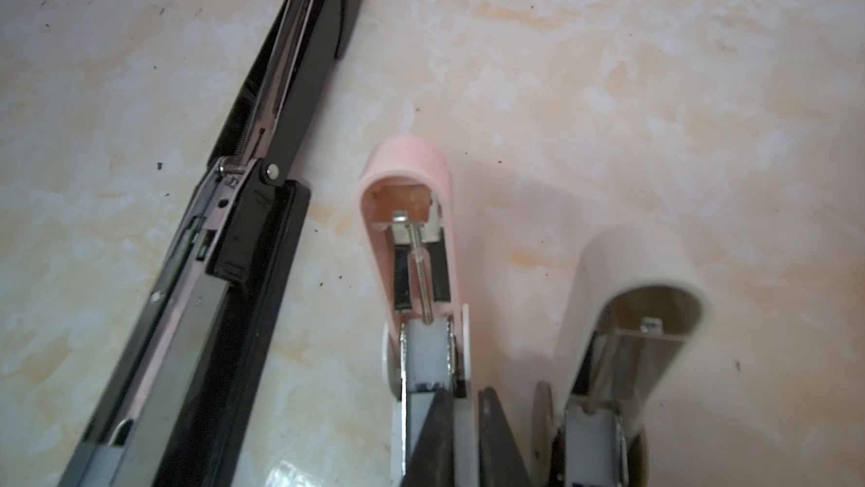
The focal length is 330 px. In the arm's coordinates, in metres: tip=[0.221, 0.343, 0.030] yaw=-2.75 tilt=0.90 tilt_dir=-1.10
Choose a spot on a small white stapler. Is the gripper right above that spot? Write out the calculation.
Small white stapler: pixel (606, 262)
Spot straight below the gripper: (463, 405)
Offset right in the picture ≈ 0.032 m
Offset up in the picture ≈ 0.026 m
Picture right, in the arm's axes = (cos(yaw), sin(yaw)) = (cos(-2.75), sin(-2.75)) = (-0.924, -0.382)
Picture up, in the arm's axes = (-sin(yaw), cos(yaw)) = (0.382, -0.924)
Move = offset right · picture right + offset up · picture up = 0.032 · (-0.924, -0.382) + 0.026 · (0.382, -0.924) = (-0.020, -0.036) m
Goal = tip + move = (0.221, 0.343) + (-0.020, -0.036) = (0.201, 0.307) m
Distance to move = √((-0.020)² + (-0.036)²) = 0.041 m
Lined up (within 0.02 m)? 0.041 ≥ 0.02, so no
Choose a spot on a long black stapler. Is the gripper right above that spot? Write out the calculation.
Long black stapler: pixel (242, 241)
Spot straight below the gripper: (463, 405)
Offset right in the picture ≈ -0.082 m
Offset up in the picture ≈ 0.051 m
Picture right, in the arm's axes = (cos(yaw), sin(yaw)) = (cos(-2.75), sin(-2.75)) = (-0.924, -0.382)
Picture up, in the arm's axes = (-sin(yaw), cos(yaw)) = (0.382, -0.924)
Move = offset right · picture right + offset up · picture up = -0.082 · (-0.924, -0.382) + 0.051 · (0.382, -0.924) = (0.095, -0.016) m
Goal = tip + move = (0.221, 0.343) + (0.095, -0.016) = (0.316, 0.327) m
Distance to move = √(0.095² + (-0.016)²) = 0.096 m
Lined up (within 0.02 m)? 0.096 ≥ 0.02, so no
